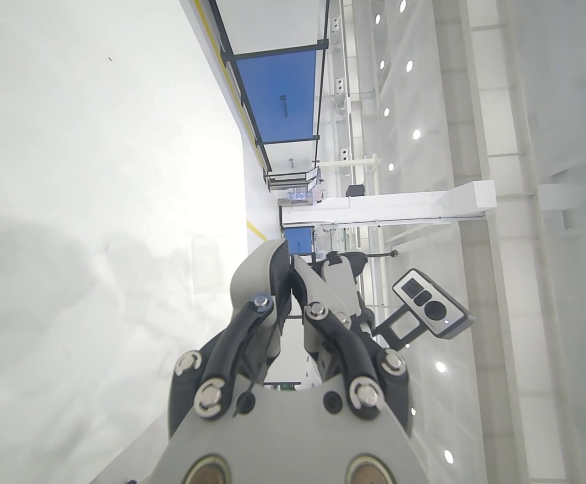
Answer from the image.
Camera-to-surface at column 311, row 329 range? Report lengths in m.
Roughly 0.09 meters.
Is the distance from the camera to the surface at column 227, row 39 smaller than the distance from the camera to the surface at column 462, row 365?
Yep
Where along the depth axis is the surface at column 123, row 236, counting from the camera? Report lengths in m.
The camera is 0.20 meters from the surface at column 123, row 236.
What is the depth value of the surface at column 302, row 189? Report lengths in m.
About 3.27 meters from the camera.
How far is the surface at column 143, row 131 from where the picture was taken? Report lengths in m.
Somewhere near 0.22 meters.
